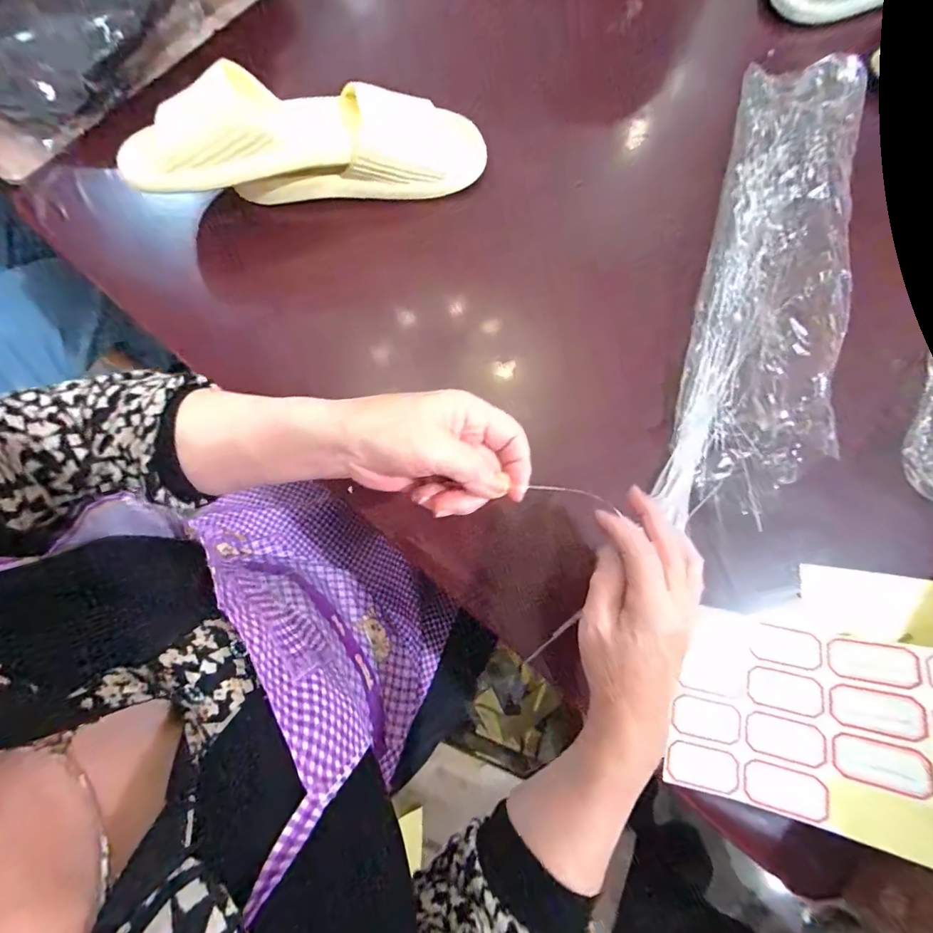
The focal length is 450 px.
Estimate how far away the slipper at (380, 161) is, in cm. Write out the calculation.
Opposite edges: (235, 186), (480, 177)
Physical size across the line of sight: about 24.7 cm
Size in pixels = sqrt((480 - 235)^2 + (186 - 177)^2) = 245 px
Depth = focal length * physical size / size in pixels = 450 * 24.7 / 245 = 45.4 cm
